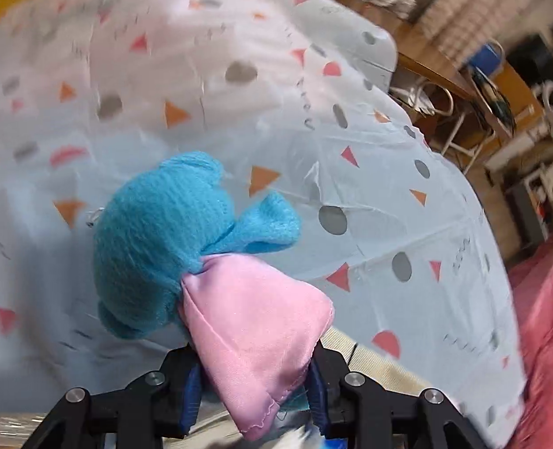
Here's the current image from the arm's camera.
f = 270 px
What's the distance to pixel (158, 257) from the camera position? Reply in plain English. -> The range from the camera to pixel (158, 257) is 8.3 centimeters.
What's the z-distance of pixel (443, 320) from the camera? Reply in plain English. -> Pixel (443, 320) has a depth from the camera of 26.1 centimeters.
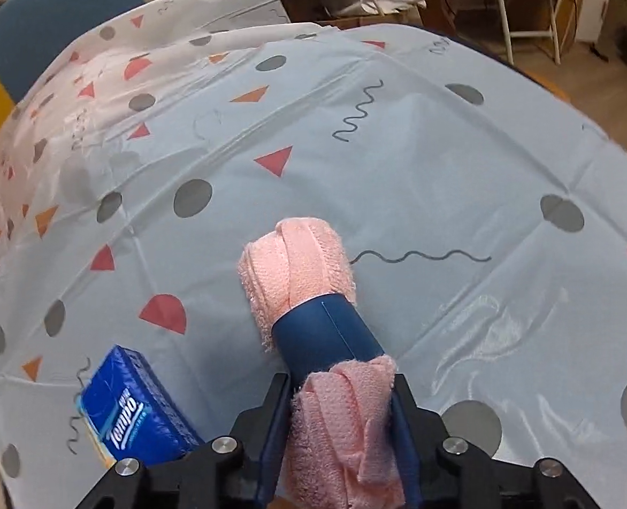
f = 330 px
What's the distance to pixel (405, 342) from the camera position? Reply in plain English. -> The range from the camera to pixel (405, 342) is 14.2 centimeters.
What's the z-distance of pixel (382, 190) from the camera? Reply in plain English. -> Pixel (382, 190) has a depth from the camera of 18.4 centimeters.
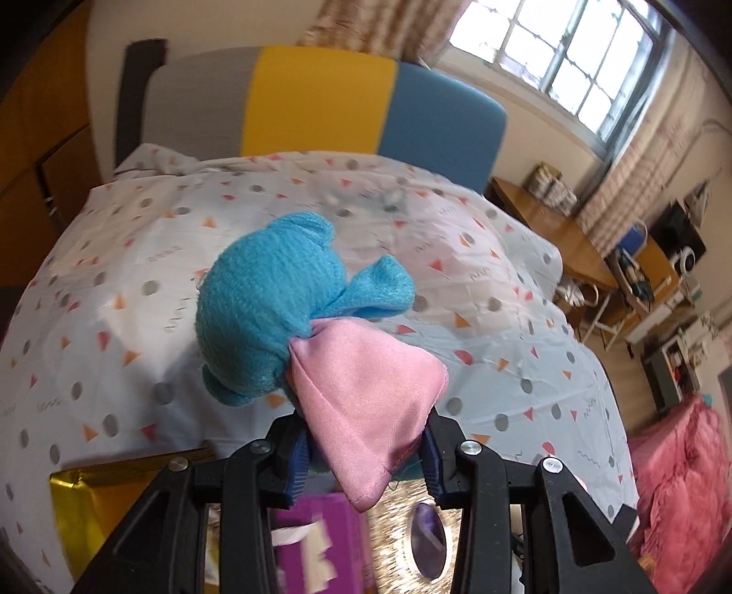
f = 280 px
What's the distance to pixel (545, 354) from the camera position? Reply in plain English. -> The range from the camera to pixel (545, 354) is 50.4 centimeters.
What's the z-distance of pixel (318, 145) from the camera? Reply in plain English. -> Pixel (318, 145) has a depth from the camera of 65.7 centimeters.
